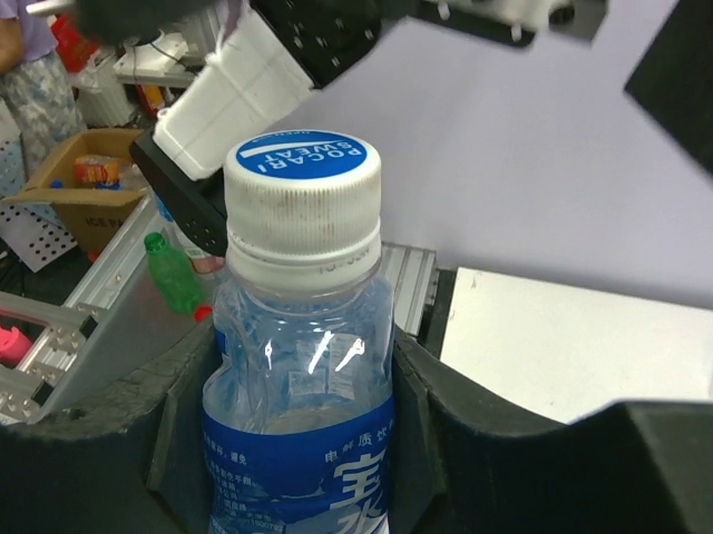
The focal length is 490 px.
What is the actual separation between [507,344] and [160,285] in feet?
1.666

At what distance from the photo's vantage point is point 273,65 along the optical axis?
0.842ft

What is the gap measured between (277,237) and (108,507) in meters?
0.047

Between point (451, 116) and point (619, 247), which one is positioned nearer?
point (451, 116)

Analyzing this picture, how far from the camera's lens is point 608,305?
29.14 inches

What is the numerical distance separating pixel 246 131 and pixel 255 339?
249 mm

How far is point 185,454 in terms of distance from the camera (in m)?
0.088

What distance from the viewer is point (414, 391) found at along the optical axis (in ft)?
0.302

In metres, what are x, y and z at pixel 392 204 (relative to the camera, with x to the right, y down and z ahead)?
(0.054, -0.097, 0.751)

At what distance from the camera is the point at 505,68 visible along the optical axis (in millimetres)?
543

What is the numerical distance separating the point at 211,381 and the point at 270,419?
0.018 metres

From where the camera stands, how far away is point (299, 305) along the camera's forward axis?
0.092 m

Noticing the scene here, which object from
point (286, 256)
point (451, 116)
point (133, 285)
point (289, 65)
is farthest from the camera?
point (133, 285)

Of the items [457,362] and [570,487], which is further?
[457,362]

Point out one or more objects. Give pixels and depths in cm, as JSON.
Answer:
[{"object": "bottle", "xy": [299, 413], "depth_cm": 9.2}]

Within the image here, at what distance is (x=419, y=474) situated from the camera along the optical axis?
0.285 ft

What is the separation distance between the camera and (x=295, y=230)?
8.2 cm

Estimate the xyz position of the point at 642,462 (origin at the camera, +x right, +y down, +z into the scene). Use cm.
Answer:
(2.0, 1.4, 3.6)
